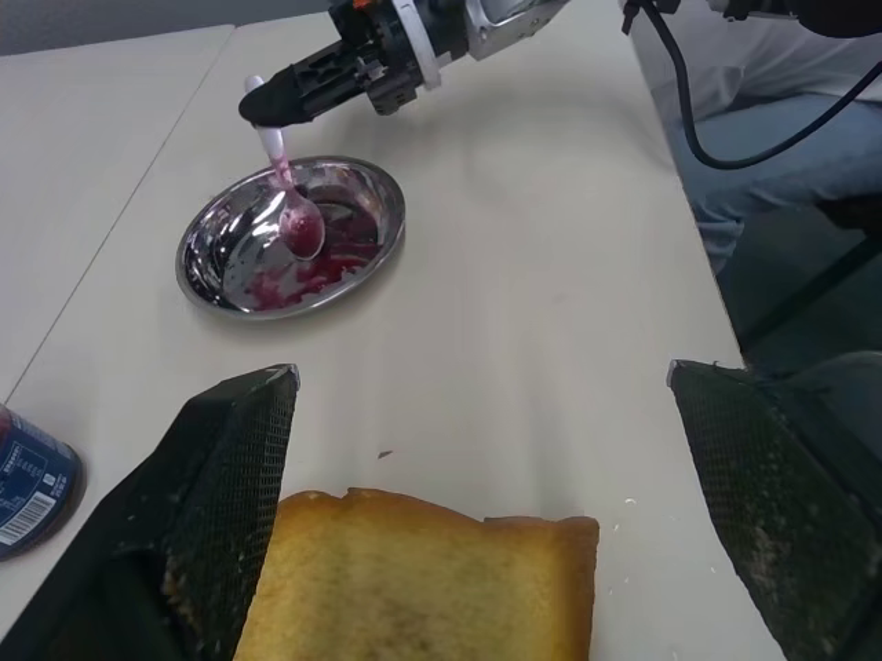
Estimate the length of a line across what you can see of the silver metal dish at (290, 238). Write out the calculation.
Actual size ≈ 13.8 cm
Edge pixels: (183, 292), (397, 185)
Apparent size = √((397 - 183)² + (292 - 185)²) = 239 px
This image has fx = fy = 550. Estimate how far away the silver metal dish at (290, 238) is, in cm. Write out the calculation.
Depth = focal length · actual size / apparent size = 550 · 13.8 / 239 = 31.8 cm
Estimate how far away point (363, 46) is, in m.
0.304
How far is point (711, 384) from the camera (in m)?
0.087
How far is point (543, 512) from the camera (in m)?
0.223
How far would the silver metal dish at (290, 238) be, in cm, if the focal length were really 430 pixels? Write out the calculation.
Depth = focal length · actual size / apparent size = 430 · 13.8 / 239 = 24.8 cm
